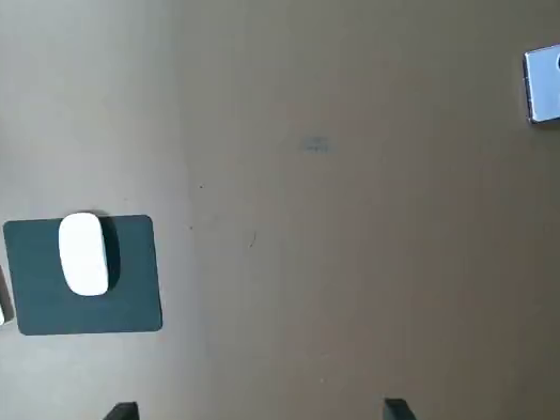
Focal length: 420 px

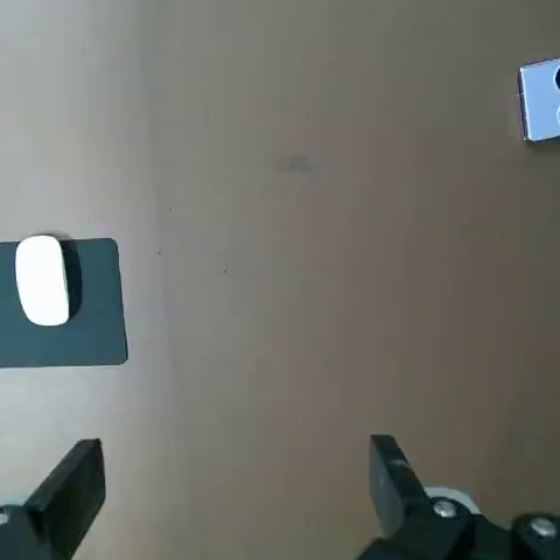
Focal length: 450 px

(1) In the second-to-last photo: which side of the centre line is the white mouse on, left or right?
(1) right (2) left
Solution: 2
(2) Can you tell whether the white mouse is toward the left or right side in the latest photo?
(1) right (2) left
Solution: 2
